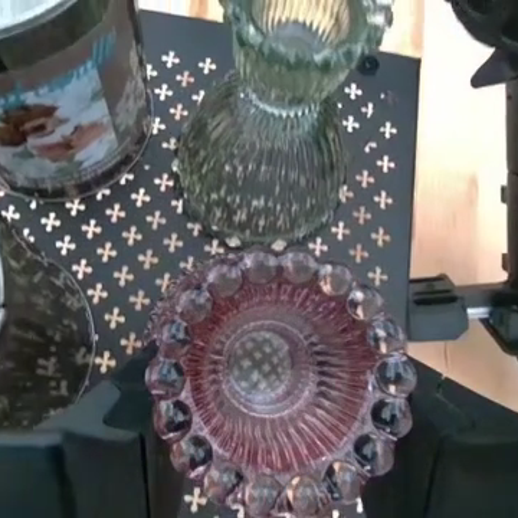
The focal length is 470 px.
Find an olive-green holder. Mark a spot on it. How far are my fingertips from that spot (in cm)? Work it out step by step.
Where the fingertips would meet: at (264, 345), depth ≈ 11.0 cm
Olive-green holder: at (279, 123), depth ≈ 13.8 cm
Forward = object depth - fingertip depth = 13.8 - 11.0 = 2.8 cm
Right of the fingertips ≈ 0.7 cm
Down from the fingertips ≈ -6.1 cm
Distance = √(forward² + right² + down²) = √(2.8² + 0.7² + (-6.1)²) = 6.7 cm
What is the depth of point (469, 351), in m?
0.315
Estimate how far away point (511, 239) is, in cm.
24.4
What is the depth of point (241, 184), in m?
0.163
